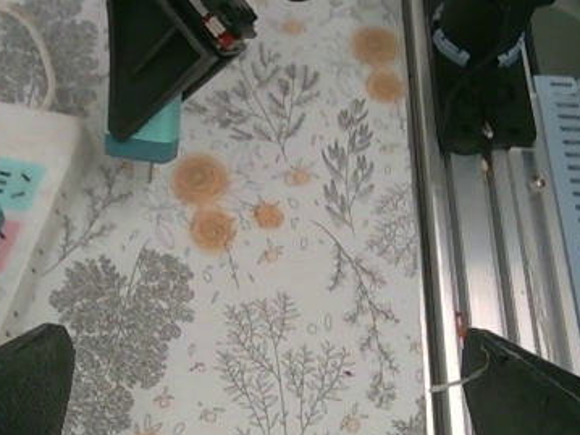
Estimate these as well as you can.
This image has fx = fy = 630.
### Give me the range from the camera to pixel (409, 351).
15.4 in

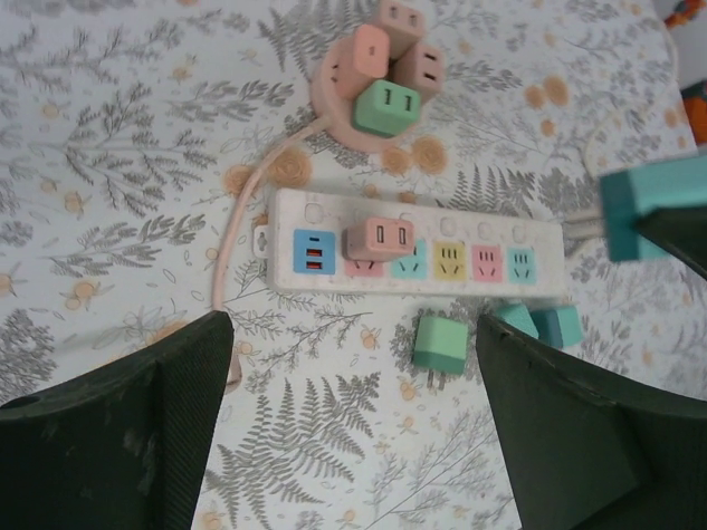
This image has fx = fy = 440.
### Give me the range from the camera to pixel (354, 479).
14.1 in

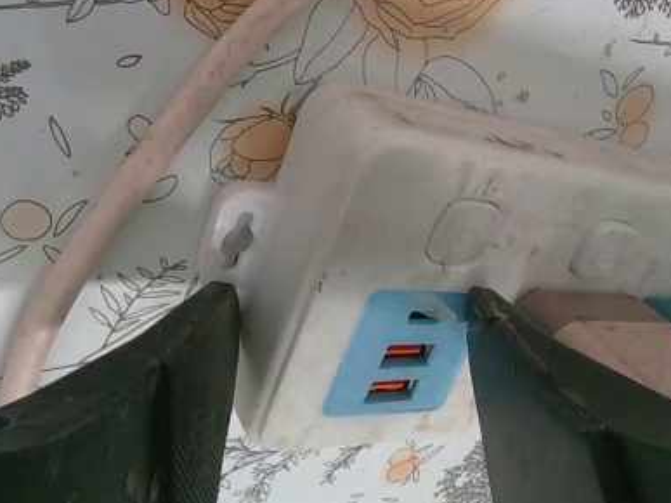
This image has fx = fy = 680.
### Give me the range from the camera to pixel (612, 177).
5.8 in

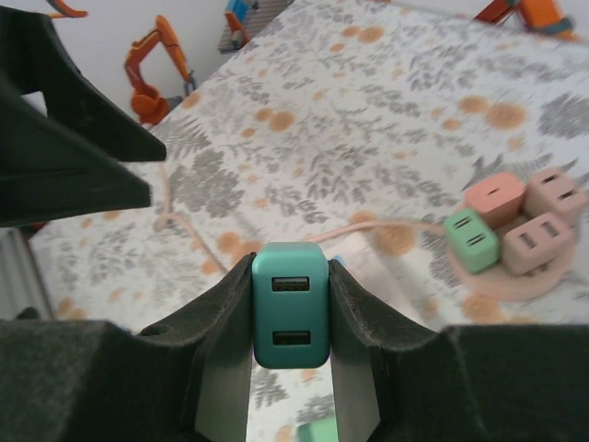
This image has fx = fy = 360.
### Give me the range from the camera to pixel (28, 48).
9.3 in

